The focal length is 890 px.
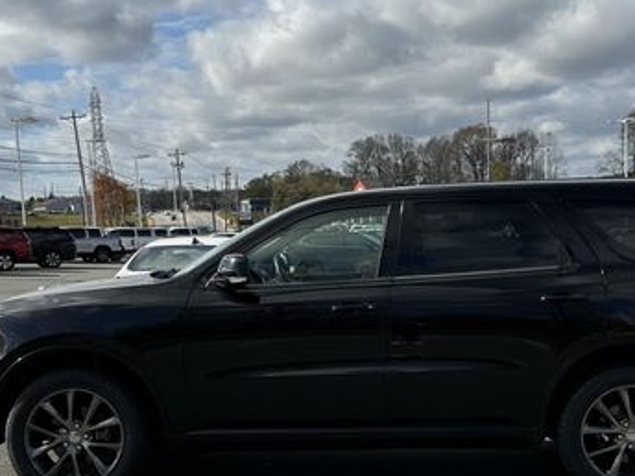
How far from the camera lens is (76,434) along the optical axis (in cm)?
527

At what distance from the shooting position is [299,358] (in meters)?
5.09

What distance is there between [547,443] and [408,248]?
2.07 metres

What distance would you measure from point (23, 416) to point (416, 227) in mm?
2526

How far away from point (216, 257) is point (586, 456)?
2430 mm

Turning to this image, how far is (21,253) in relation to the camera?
4005cm

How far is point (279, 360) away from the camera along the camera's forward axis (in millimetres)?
5102

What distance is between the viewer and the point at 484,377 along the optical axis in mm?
5002

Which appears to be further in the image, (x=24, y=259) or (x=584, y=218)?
(x=24, y=259)

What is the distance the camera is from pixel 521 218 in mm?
5241

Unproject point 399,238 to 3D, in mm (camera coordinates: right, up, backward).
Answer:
(486, -6, -5268)

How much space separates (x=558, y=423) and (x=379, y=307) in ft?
4.07

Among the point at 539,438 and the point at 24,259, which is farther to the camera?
the point at 24,259

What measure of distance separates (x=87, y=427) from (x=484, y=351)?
7.67 feet

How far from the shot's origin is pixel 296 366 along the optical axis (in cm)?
510

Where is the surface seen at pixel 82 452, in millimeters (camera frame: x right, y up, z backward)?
(-1367, -1256, -5290)

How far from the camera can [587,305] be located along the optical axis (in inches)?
196

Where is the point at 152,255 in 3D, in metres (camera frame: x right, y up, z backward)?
(-2.14, -0.24, -11.88)

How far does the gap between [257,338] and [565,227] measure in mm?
1915

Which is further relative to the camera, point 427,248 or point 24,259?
point 24,259

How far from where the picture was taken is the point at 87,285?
5688mm
